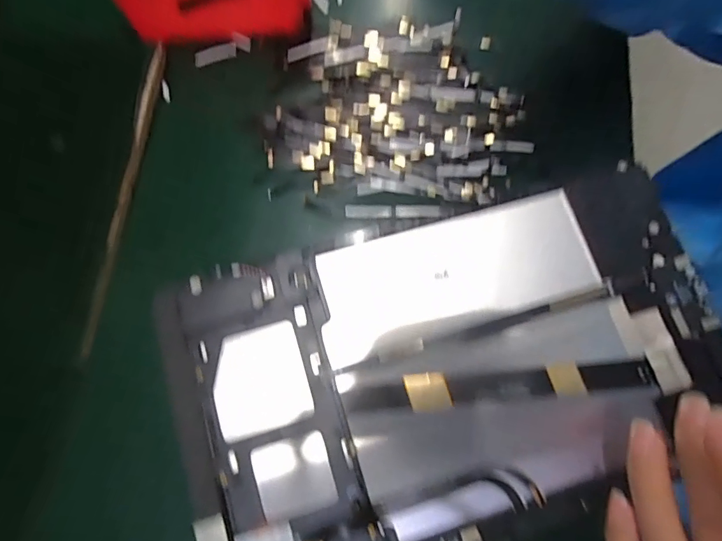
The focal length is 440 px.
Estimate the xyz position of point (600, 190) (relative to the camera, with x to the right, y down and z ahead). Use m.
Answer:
(0.120, -0.039, 0.220)

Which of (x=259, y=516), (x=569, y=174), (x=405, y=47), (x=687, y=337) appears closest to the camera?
(x=259, y=516)

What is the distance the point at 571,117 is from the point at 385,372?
0.250m

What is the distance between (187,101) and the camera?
348 millimetres

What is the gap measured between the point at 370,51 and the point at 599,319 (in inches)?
10.52

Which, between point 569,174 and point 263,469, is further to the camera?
point 569,174

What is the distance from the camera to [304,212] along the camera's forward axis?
312 mm

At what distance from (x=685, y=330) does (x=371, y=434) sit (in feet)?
0.508

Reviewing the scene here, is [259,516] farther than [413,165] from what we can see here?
No

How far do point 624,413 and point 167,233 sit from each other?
0.939 feet

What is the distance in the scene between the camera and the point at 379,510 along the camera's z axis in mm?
179

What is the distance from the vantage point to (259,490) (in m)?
0.179

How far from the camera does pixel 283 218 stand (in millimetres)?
312

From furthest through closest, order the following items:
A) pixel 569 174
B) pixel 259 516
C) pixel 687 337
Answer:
pixel 569 174, pixel 687 337, pixel 259 516

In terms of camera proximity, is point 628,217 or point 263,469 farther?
point 628,217

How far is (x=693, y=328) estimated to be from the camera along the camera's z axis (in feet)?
0.659

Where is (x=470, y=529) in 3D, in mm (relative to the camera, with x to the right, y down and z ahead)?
(46, 109, 174)

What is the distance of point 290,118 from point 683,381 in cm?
28.9

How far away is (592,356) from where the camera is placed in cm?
19.8

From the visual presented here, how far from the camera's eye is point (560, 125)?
0.327 m

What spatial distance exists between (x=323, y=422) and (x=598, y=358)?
5.11 inches

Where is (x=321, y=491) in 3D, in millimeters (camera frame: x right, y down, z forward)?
(-17, 94, 179)

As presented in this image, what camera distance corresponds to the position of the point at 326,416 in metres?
0.189
